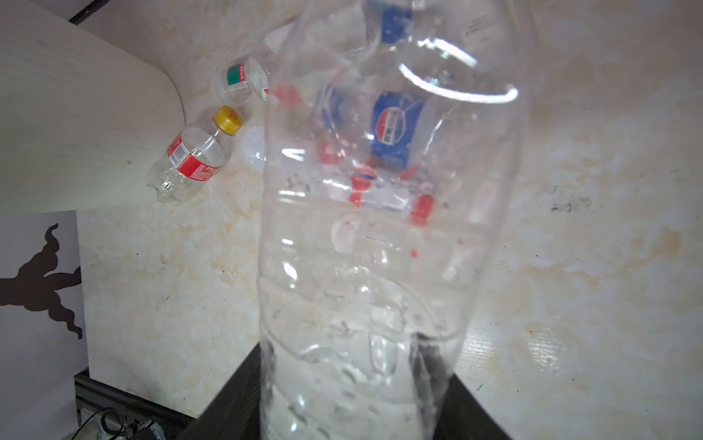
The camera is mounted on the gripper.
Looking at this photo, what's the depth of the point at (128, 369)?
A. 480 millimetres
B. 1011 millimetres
A.
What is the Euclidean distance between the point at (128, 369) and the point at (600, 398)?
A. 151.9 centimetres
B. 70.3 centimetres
B.
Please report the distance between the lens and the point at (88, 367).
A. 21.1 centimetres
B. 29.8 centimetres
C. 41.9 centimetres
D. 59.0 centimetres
D.
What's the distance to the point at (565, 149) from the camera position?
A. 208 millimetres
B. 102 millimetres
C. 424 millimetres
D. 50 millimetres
A.
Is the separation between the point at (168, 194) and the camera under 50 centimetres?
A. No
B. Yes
B.
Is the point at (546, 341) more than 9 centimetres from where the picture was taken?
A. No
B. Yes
B.
